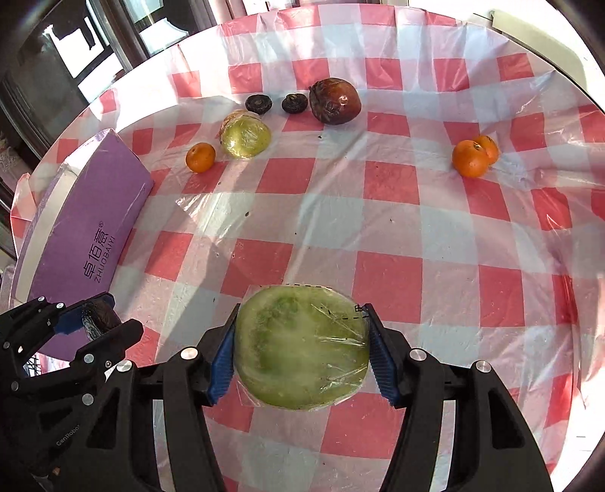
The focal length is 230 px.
how far away is the large brown fruit at pixel 335,100 from the round table at pixel 378,212
=> around 5.7 in
What's the depth of the large brown fruit at pixel 335,100 in this frame?
=> around 9.0 in
How far away from the viewer does the round table at pixel 378,212 sit?
=> around 8.1 in
Is the spot at pixel 380,250 located more distant from the camera compared to the wrapped yellow-green fruit at pixel 246,137? Write 1 for yes and 0 for no.
=> 0
Could you estimate how far the spot at pixel 301,70 is from the camera?
=> around 11.1 in
Determine the additional camera distance of the spot at pixel 351,148 over the spot at pixel 377,419.
=> around 4.6 in
